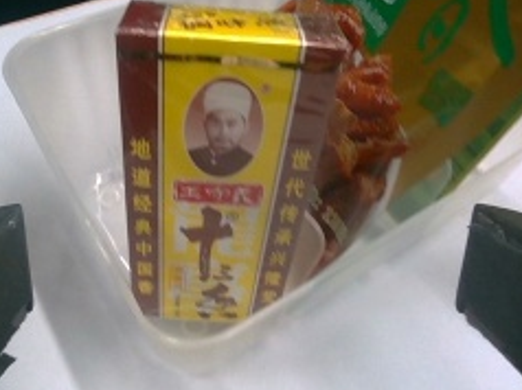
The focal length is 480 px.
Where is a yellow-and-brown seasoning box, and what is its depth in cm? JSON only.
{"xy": [229, 71], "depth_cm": 12.5}
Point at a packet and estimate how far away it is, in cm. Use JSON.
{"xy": [470, 12], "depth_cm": 13.6}
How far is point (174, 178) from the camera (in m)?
0.149
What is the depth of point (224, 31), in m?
0.122
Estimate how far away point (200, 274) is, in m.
0.177
